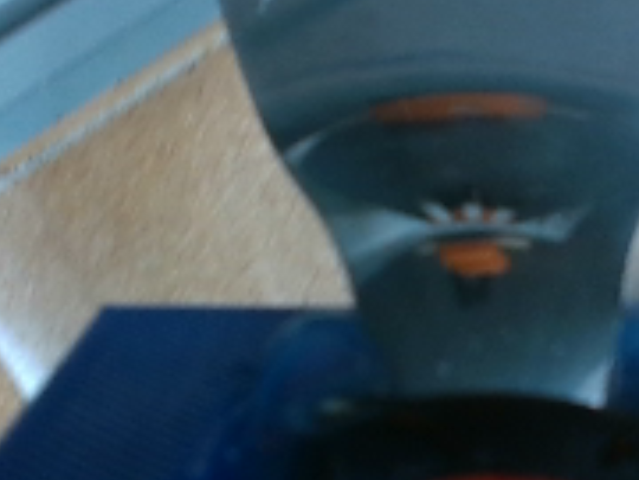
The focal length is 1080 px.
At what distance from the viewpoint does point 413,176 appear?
0.09 metres

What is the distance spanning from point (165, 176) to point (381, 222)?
0.26 m

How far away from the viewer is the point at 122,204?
1.114ft

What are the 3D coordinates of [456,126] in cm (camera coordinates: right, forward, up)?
(1.1, 9.0, 0.9)

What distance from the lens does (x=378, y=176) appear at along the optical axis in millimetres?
91

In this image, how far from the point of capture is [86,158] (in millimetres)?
342

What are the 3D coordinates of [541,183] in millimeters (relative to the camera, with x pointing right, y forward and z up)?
(18, 89, 5)

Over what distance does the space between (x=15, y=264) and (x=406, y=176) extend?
0.872ft

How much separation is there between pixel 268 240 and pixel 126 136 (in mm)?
55

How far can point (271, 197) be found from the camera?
13.38 inches

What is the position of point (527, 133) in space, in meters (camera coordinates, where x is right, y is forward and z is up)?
(0.017, 0.089, 0.009)

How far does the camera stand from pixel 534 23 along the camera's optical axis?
8.9 centimetres

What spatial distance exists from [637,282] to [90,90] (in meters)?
0.17

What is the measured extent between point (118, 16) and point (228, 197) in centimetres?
8.1

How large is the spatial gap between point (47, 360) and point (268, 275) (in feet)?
0.23

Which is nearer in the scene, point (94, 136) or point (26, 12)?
point (26, 12)

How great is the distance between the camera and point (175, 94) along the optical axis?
1.132ft

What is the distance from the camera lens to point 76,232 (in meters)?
0.34

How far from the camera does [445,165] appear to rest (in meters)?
0.09
